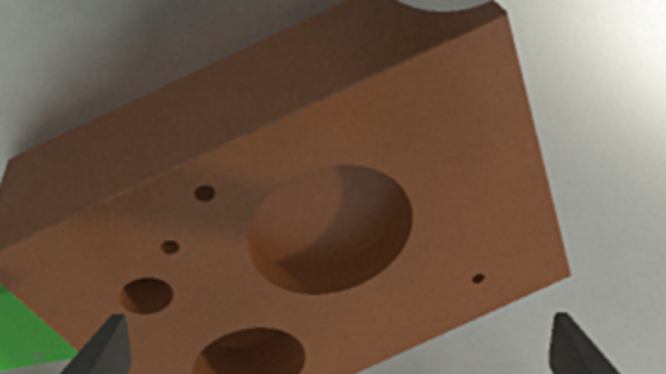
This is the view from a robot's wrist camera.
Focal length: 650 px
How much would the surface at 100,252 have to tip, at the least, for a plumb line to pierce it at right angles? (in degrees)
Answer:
0
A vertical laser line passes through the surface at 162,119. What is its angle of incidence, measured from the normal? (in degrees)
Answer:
90
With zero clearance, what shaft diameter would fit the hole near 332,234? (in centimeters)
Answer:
5
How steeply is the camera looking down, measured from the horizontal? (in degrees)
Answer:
51
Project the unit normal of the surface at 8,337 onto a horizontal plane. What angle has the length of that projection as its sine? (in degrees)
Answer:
0
